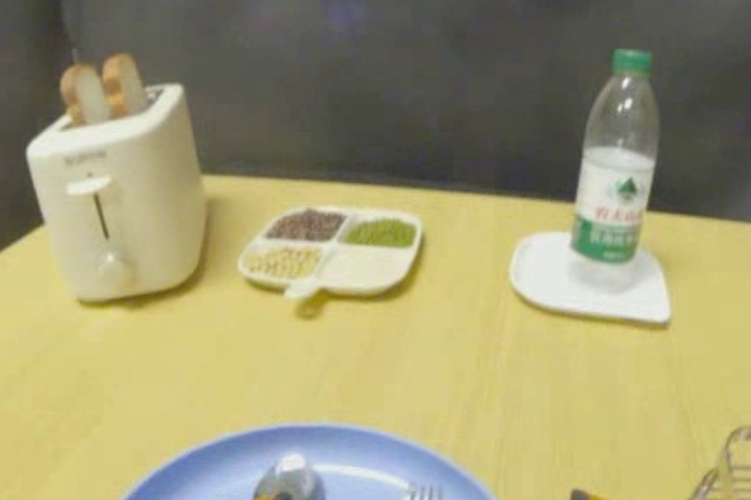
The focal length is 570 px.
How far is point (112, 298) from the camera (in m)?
0.454
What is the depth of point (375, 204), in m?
0.661
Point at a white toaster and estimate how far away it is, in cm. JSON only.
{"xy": [117, 182], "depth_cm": 39.7}
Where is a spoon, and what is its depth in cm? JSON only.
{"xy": [288, 478], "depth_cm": 28.5}
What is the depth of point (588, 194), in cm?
44.9
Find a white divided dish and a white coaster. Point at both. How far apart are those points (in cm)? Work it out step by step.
White divided dish: pixel (358, 269), depth ≈ 49.1 cm
White coaster: pixel (544, 281), depth ≈ 50.0 cm
Gap in the image plane ≈ 16.4 cm
Depth gap = 50.0 - 49.1 = 0.9 cm
Total distance = sqrt(gap in the image plane^2 + depth gap^2) = sqrt(16.4^2 + 0.9^2) = 16.4 cm
